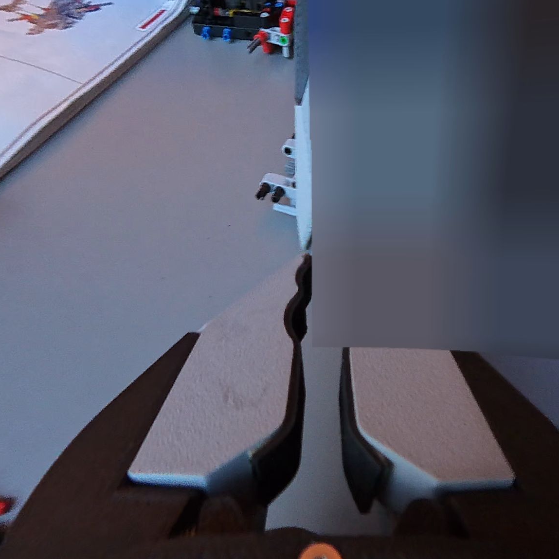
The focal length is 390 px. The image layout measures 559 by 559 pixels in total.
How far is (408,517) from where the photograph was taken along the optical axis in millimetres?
55

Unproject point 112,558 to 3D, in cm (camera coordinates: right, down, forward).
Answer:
(-2.3, 3.9, 5.6)

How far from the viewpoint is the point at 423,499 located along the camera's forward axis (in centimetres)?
5.8

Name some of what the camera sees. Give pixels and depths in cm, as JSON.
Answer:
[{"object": "small white assembly", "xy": [279, 183], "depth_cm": 21.8}]

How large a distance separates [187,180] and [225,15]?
0.17m

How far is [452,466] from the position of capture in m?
0.06

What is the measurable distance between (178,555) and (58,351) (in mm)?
160

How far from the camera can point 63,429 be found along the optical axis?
0.554 feet

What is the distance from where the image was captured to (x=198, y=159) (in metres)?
0.25

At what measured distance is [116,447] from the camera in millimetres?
72

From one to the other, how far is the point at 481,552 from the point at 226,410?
48 mm

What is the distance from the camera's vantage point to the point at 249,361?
8.8 centimetres

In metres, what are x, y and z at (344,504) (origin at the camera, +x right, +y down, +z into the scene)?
(0.026, 0.089, 0.149)

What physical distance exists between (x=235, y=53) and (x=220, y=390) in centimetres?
30.1

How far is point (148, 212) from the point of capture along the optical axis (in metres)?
0.23
